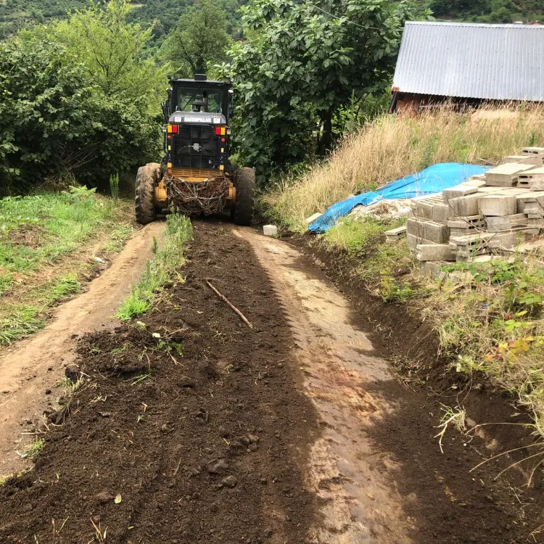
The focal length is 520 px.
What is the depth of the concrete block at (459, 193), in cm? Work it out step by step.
Edge pixels: (442, 199), (476, 186)
Actual size ≈ 41.4 cm
Size in pixels = √((476 − 442)² + (199 − 186)²) = 36 px
Depth = focal length × actual size / size in pixels = 520 × 41.4 / 36 = 598.0 cm
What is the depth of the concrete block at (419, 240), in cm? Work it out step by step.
Edge pixels: (406, 234), (434, 243)
Actual size ≈ 36.9 cm
Size in pixels = √((434 − 406)² + (243 − 234)²) = 29 px
Depth = focal length × actual size / size in pixels = 520 × 36.9 / 29 = 661.7 cm
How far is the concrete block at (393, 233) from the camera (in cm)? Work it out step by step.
Edge pixels: (384, 238), (406, 231)
Actual size ≈ 31.5 cm
Size in pixels = √((406 − 384)² + (238 − 231)²) = 23 px
Depth = focal length × actual size / size in pixels = 520 × 31.5 / 23 = 712.2 cm
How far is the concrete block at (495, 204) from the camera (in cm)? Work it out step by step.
Edge pixels: (478, 205), (516, 205)
Actual size ≈ 39.2 cm
Size in pixels = 516 − 478 = 38 px
Depth = focal length × actual size / size in pixels = 520 × 39.2 / 38 = 536.4 cm
